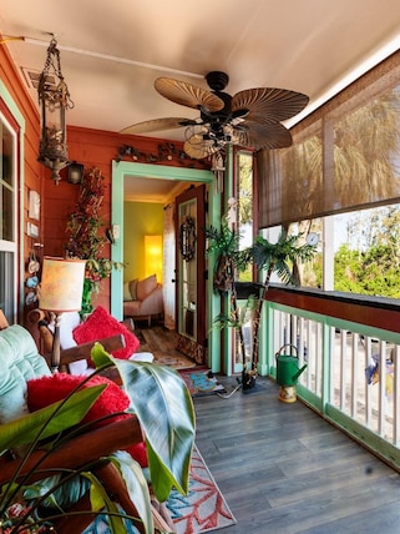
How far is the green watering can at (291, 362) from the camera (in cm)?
294.7
